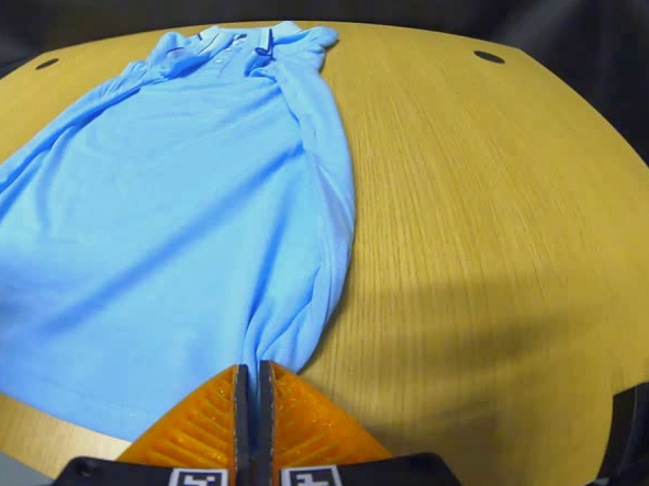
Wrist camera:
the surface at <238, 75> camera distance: 329 mm.
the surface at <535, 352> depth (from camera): 159 mm.
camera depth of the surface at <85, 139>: 246 mm.
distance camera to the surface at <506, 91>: 375 mm.
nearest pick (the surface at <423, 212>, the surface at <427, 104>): The surface at <423, 212>.
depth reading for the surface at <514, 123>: 316 mm.
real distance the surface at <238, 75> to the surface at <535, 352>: 379 mm.
